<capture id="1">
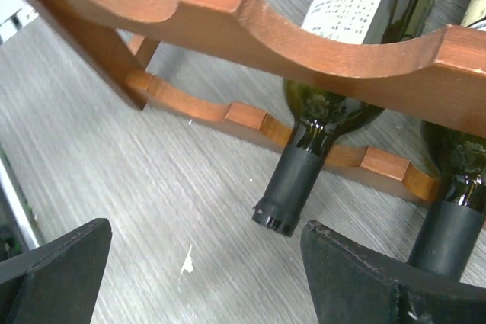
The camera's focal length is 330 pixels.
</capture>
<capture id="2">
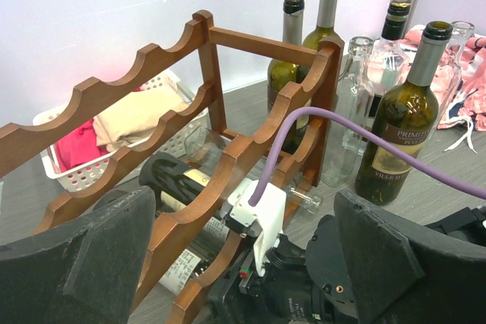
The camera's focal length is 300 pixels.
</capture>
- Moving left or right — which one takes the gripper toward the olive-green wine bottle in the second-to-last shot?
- Right
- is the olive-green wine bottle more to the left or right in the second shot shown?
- Right
